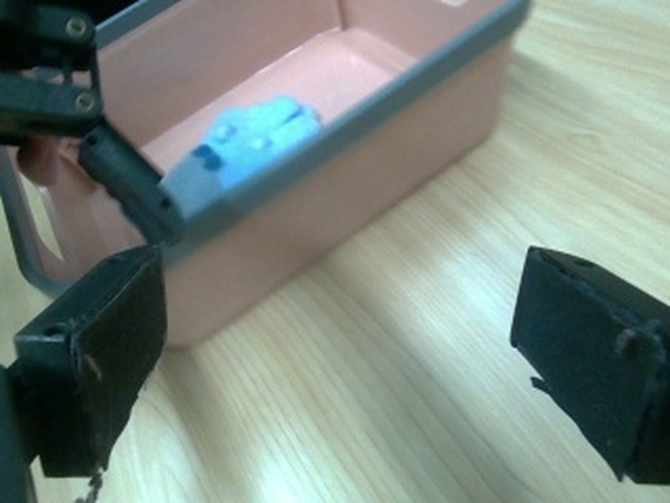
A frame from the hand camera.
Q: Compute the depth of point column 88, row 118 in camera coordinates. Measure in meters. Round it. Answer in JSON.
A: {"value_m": 0.13}
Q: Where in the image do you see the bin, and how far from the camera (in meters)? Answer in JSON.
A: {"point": [323, 210], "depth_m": 0.22}
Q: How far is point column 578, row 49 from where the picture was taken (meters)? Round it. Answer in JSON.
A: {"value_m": 0.31}
